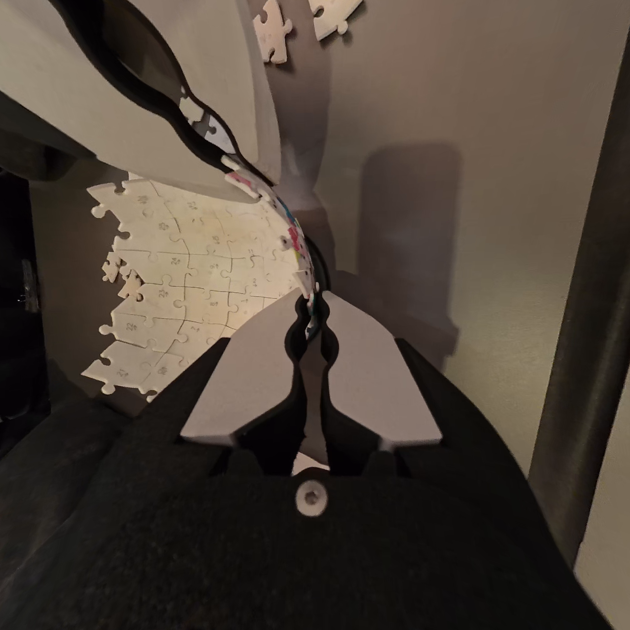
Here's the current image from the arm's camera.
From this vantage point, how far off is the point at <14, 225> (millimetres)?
357
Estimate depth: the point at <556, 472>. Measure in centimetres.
12.3
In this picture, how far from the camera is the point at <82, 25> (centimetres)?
6.5
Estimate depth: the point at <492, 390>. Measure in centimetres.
13.2
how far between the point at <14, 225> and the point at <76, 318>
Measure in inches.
6.4
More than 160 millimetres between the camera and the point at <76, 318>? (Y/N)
Y.
